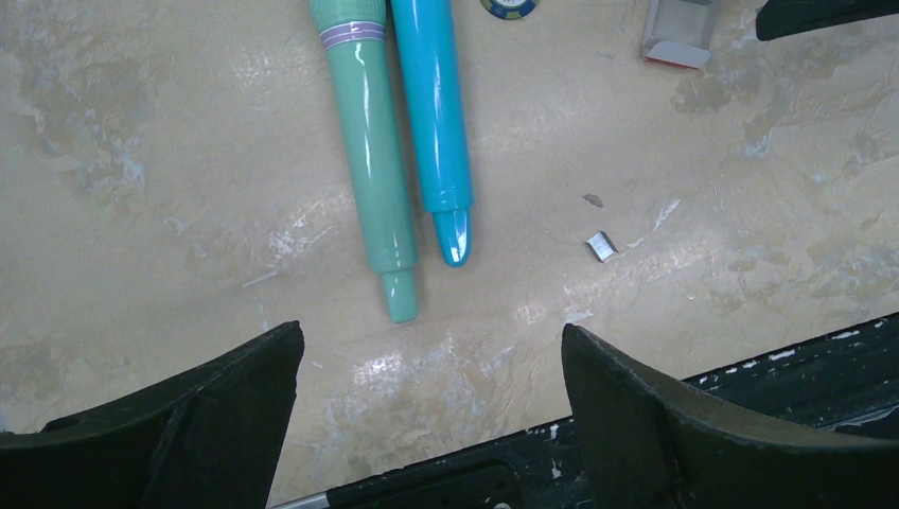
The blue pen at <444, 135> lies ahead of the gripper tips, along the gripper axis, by 146 mm.
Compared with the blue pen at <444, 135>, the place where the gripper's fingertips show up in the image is lower.
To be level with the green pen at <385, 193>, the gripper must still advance 126 mm.
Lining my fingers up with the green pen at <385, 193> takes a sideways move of 33 mm to the left.
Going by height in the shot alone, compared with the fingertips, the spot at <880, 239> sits higher.
